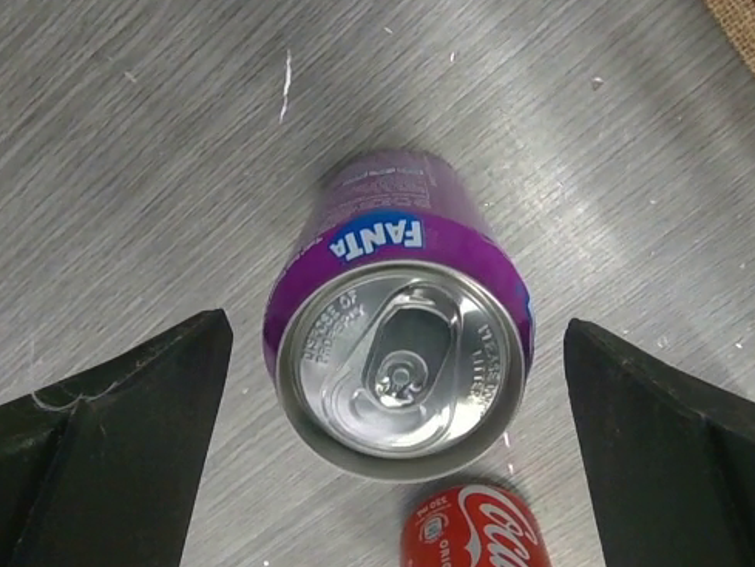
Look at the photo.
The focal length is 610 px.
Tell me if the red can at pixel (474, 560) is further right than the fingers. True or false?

true

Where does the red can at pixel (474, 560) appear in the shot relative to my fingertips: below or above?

below

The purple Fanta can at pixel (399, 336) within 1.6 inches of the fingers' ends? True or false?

true

